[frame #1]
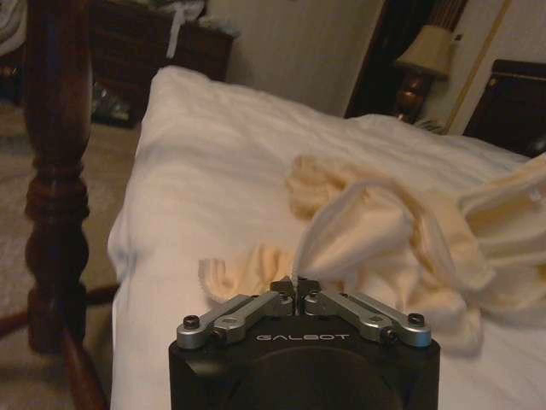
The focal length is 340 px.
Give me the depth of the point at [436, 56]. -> Depth: 249.6 centimeters.
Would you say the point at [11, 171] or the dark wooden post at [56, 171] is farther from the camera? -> Farther: the point at [11, 171]
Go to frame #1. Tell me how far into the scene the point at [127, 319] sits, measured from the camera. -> Close to 24.9 centimeters.
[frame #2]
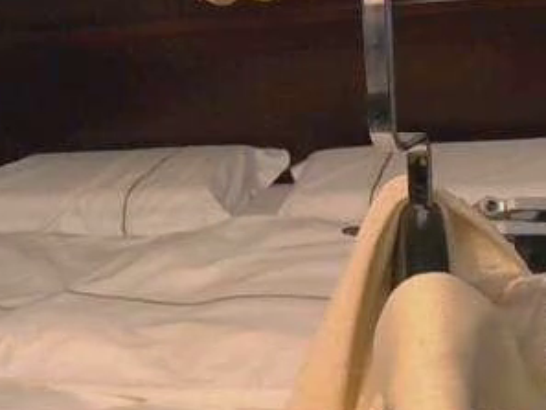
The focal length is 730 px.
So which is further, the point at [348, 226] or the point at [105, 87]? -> My answer is the point at [105, 87].
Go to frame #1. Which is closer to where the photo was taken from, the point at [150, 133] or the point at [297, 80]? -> The point at [150, 133] is nearer the lens.
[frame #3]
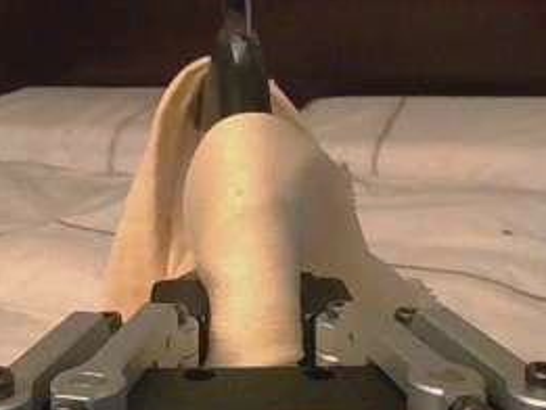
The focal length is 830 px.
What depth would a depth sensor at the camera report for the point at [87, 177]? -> Looks like 150.7 centimeters.
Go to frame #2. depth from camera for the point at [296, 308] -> Roughly 101.0 centimeters.
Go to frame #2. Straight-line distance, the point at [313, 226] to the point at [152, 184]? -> ~57.3 centimeters
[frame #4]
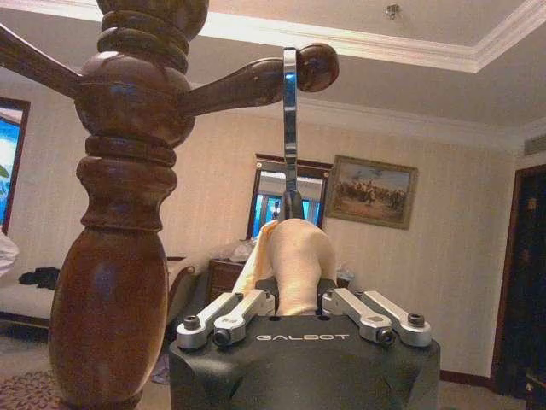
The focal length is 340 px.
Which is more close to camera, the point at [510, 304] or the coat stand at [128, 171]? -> The coat stand at [128, 171] sits closer.
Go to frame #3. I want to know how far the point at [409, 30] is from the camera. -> 184.6 centimeters or so.
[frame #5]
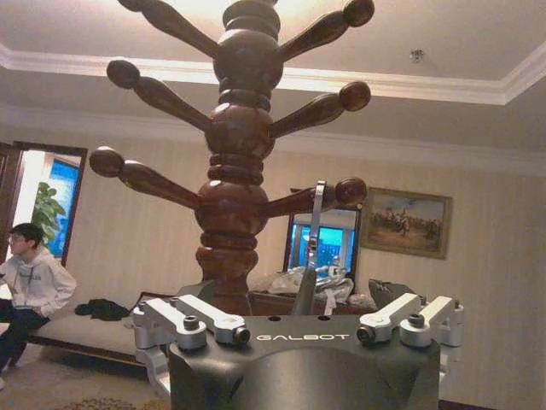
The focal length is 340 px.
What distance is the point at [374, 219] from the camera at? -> I'd estimate 338.9 centimeters.
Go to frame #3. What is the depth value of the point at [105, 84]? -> Roughly 217.0 centimeters from the viewpoint.
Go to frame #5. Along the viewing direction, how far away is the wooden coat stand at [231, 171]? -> It's about 37.9 centimeters away.
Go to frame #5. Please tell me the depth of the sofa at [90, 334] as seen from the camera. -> The camera is 280.2 centimeters from the sofa at [90, 334].
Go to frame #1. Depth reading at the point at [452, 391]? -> 25.5 centimeters.
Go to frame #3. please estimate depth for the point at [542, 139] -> Around 147.6 centimeters.
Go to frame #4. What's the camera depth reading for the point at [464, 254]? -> The depth is 331.0 centimeters.
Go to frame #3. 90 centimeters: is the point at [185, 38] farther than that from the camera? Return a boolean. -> True
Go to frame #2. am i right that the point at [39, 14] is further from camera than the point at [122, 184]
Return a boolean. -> True
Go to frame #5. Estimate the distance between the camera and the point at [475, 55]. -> 210.2 centimeters from the camera.
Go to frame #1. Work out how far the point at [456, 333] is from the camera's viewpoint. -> That's 28.7 centimeters.
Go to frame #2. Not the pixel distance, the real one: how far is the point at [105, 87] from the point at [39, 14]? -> approx 24.3 centimeters
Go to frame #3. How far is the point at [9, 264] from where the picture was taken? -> 114.4 centimeters.
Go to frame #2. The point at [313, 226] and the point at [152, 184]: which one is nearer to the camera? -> The point at [313, 226] is the nearer one.
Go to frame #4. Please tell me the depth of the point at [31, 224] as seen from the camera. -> Its depth is about 336.8 centimeters.
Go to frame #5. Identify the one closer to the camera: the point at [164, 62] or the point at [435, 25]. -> Looks like the point at [435, 25].
